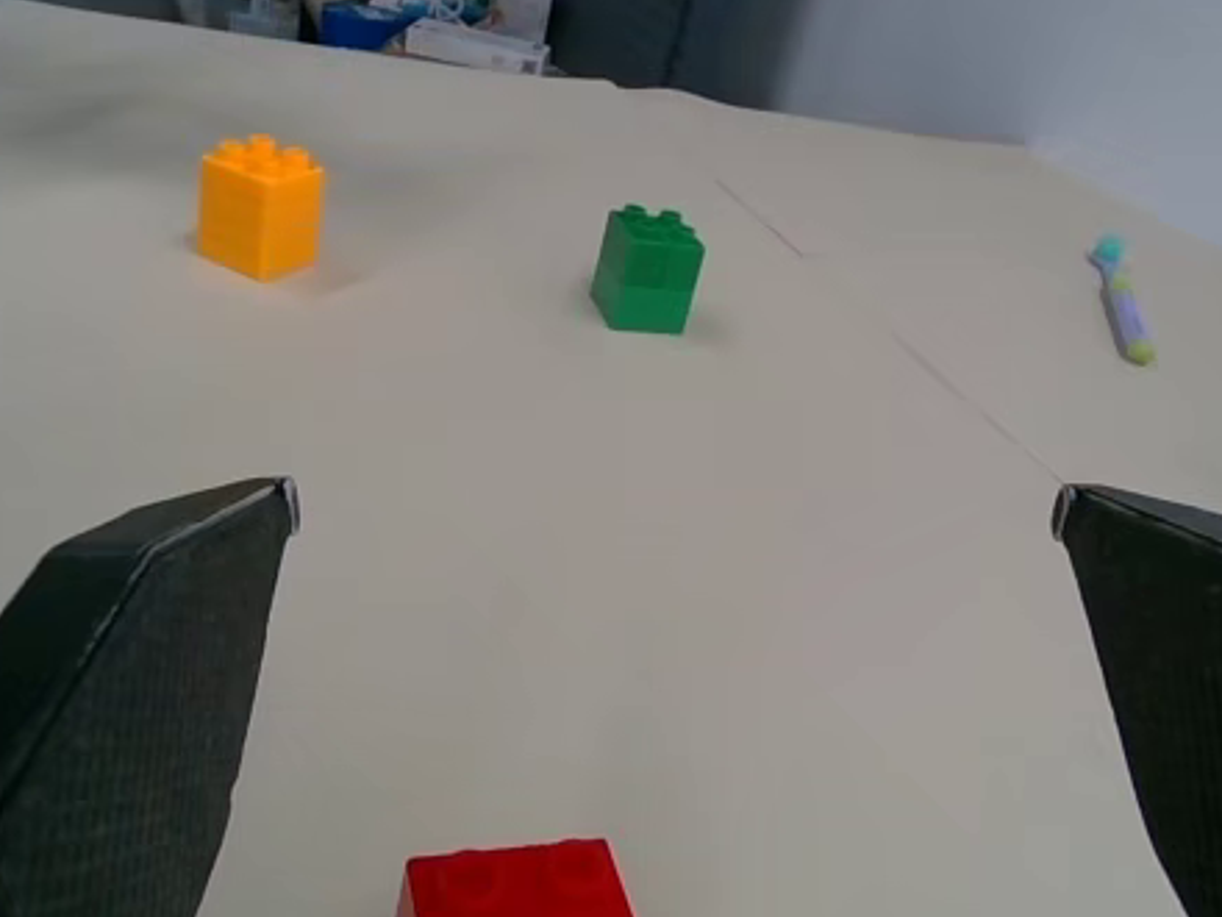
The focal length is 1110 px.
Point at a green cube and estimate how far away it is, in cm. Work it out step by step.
Location: (648, 268)
Edge pixels: (632, 331), (662, 210)
Span in the image = sqrt((662 - 632)^2 + (331 - 210)^2) = 125 px
Real span: about 4.8 cm
Depth = focal length * real span / span in the image = 1110 * 4.8 / 125 = 42.6 cm
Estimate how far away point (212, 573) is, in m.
0.081
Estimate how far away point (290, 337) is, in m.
0.355
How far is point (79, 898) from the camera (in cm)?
6.1
